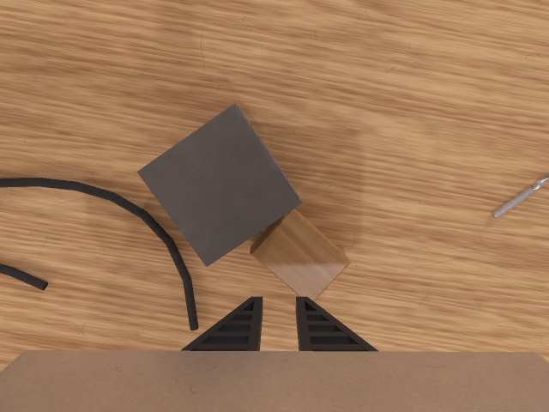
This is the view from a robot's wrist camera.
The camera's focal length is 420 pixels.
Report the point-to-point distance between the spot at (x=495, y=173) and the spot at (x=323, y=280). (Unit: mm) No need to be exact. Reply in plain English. 107 mm
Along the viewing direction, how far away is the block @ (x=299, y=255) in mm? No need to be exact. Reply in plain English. I'd estimate 211 mm.
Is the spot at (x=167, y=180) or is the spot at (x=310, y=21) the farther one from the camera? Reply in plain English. The spot at (x=310, y=21), I'd say.
